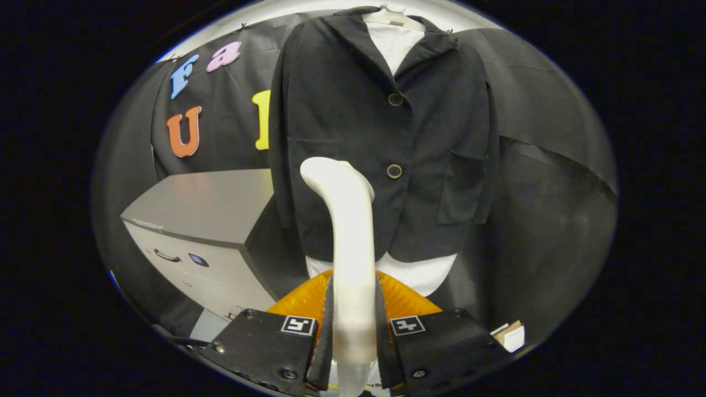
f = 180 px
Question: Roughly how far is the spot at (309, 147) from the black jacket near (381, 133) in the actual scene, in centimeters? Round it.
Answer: It comes to 10cm.

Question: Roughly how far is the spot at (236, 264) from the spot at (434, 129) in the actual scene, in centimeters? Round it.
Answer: It comes to 39cm.

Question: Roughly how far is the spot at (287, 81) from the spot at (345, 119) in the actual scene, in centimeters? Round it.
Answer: It comes to 13cm.

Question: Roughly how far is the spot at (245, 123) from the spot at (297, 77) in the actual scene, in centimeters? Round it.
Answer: It comes to 58cm.

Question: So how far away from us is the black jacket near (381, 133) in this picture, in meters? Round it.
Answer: Looks like 0.21m.

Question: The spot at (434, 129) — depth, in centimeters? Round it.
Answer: Close to 22cm.

